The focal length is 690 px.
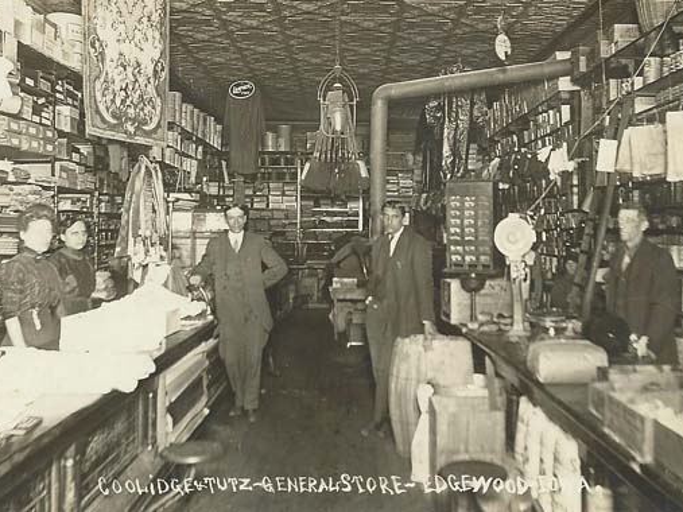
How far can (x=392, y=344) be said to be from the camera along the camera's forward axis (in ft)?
15.4

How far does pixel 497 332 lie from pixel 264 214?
8.12 metres

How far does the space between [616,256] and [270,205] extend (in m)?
8.52

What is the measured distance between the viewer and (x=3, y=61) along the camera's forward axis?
2895 millimetres

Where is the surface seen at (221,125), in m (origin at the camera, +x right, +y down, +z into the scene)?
(-1.85, -2.01, 10.70)

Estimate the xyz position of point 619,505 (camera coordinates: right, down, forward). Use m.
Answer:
(0.89, 0.80, 2.19)

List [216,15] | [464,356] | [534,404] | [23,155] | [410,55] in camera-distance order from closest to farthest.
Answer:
1. [534,404]
2. [464,356]
3. [23,155]
4. [216,15]
5. [410,55]

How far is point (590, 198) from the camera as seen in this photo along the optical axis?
5.62 m

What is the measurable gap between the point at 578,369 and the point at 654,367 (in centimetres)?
36

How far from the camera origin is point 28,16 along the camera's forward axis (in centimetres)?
466

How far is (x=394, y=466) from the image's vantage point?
3972 millimetres

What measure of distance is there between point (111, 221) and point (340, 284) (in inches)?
105

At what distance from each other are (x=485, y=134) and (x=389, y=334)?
4.92 meters

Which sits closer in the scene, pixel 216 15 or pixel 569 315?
pixel 569 315

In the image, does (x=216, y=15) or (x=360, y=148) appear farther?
(x=360, y=148)

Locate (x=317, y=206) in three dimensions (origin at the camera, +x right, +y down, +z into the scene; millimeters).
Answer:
(-425, -862, 12103)

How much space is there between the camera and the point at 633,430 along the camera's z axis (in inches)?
71.0

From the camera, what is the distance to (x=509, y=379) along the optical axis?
10.8ft

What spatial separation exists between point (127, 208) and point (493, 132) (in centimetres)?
551

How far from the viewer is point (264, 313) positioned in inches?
198

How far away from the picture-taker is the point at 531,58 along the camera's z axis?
742cm

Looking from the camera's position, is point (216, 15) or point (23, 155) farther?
point (216, 15)

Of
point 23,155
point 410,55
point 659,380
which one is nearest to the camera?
point 659,380
